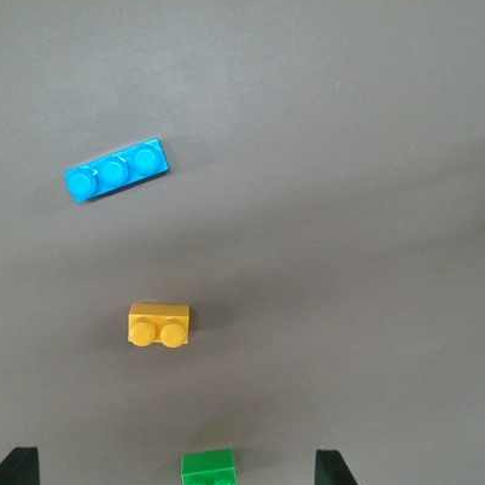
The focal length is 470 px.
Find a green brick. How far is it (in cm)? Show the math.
Position in the image: (209, 471)
Endpoints: (182, 479), (235, 472)
Size in the image = √((235 − 182)² + (479 − 472)²) = 53 px
Real size ≈ 6.1 cm
Distance from the camera = focal length × real size ÷ size in the image = 470 × 6.1 ÷ 53 = 54.1 cm
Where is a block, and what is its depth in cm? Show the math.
Position in the image: (141, 162)
Endpoints: (67, 189), (163, 154)
Size in the image = √((163 − 67)² + (189 − 154)²) = 102 px
Real size ≈ 9.4 cm
Distance from the camera = focal length × real size ÷ size in the image = 470 × 9.4 ÷ 102 = 43.3 cm
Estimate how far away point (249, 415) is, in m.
0.57
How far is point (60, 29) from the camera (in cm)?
43.8
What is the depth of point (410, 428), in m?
0.59
